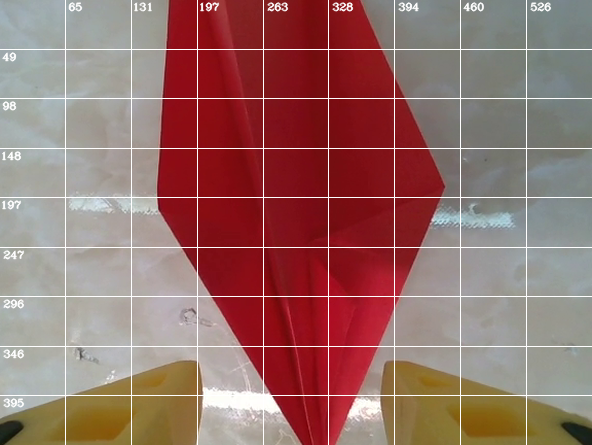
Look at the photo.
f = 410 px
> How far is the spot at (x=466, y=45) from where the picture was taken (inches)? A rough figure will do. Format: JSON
{"value_in": 6}
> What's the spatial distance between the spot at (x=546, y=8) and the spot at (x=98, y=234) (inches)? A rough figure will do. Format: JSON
{"value_in": 8}
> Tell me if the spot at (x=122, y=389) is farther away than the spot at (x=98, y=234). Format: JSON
{"value": false}
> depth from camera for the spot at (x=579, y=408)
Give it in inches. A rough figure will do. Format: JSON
{"value_in": 6}
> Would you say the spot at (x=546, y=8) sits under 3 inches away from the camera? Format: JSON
{"value": false}
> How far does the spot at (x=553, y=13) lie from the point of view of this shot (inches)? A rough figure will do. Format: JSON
{"value_in": 6}
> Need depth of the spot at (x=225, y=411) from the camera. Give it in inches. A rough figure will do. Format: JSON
{"value_in": 7}
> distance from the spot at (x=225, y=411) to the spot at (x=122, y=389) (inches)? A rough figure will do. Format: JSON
{"value_in": 4}
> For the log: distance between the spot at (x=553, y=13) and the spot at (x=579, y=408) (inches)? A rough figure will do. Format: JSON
{"value_in": 6}
